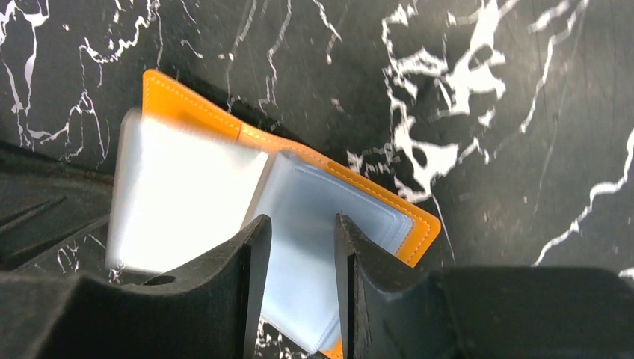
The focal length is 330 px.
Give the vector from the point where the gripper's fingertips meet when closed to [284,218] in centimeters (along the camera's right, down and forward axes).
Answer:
(-0.9, 0.0, 1.3)

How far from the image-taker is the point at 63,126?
0.20 metres

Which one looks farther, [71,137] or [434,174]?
[71,137]

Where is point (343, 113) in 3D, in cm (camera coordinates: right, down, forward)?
(1.1, -3.0, 14.2)

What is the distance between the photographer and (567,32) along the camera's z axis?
0.352 ft

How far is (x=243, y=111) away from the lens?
15.8cm

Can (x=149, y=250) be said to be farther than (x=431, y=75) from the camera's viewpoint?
Yes

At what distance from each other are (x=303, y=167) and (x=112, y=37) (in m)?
0.13

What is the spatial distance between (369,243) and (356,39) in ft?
0.27

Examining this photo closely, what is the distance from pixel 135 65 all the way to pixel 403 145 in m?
0.14

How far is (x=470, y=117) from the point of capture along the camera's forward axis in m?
0.12

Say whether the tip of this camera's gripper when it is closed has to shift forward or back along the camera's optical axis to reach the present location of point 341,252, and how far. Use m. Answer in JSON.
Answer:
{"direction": "back", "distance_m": 0.029}

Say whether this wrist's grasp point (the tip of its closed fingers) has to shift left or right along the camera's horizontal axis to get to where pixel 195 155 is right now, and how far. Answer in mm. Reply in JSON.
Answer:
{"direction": "left", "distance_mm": 56}

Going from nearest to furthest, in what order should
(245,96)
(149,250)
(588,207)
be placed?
(588,207), (245,96), (149,250)

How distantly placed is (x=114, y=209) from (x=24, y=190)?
39 millimetres

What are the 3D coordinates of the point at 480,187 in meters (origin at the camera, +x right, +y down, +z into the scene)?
(0.067, 0.002, 0.133)

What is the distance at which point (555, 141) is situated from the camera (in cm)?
11.9

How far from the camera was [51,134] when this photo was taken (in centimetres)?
21.1

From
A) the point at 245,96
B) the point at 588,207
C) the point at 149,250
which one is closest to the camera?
the point at 588,207

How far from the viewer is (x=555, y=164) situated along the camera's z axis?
0.397 feet

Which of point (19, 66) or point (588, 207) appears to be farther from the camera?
point (19, 66)

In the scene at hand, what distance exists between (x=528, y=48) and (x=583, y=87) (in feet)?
0.08

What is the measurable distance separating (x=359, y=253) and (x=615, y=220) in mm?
103

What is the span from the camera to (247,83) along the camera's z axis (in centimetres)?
15.3

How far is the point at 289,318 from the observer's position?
6.99 inches

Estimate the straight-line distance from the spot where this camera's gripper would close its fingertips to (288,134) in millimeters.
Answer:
41

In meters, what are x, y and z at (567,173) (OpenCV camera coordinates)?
(0.094, -0.004, 0.120)
